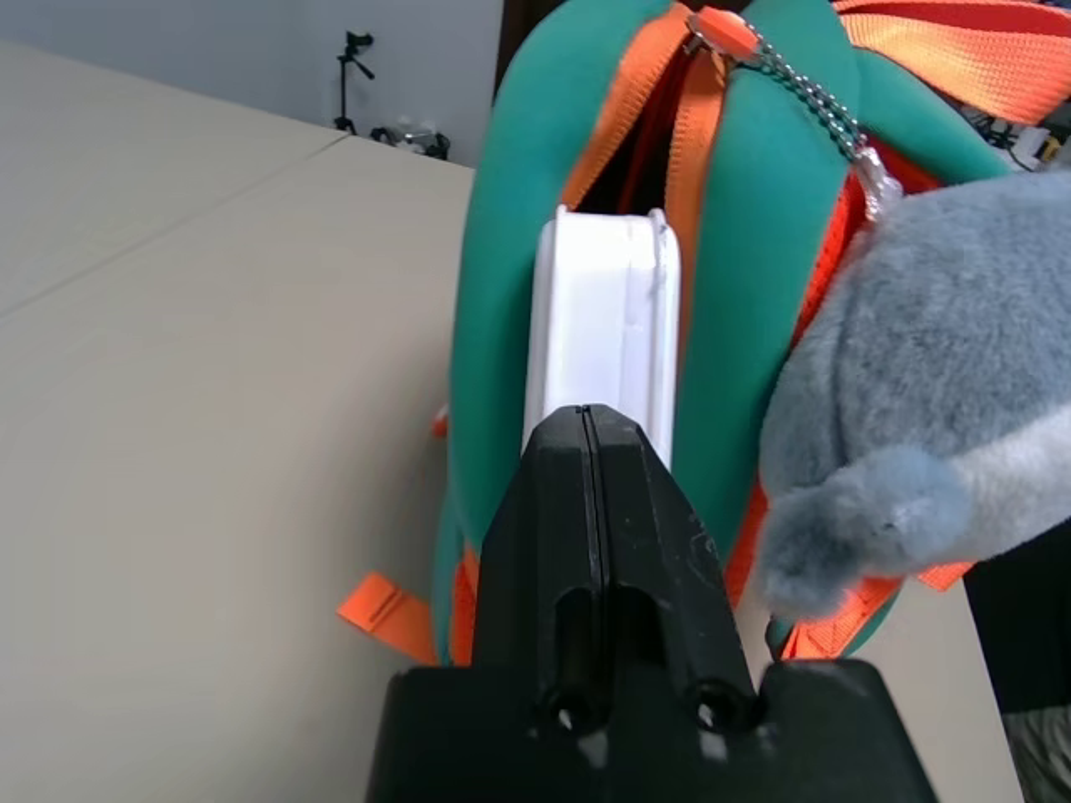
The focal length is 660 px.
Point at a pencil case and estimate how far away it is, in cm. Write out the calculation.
Pixel: (606, 320)
Endpoints: (531, 328), (676, 337)
Span in the image = √((676 − 531)² + (337 − 328)²) = 145 px
Real span ≈ 2.8 cm
Depth = focal length × real span / span in the image = 660 × 2.8 / 145 = 12.7 cm
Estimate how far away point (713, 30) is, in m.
0.139
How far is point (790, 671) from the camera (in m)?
0.065
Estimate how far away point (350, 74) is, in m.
2.214
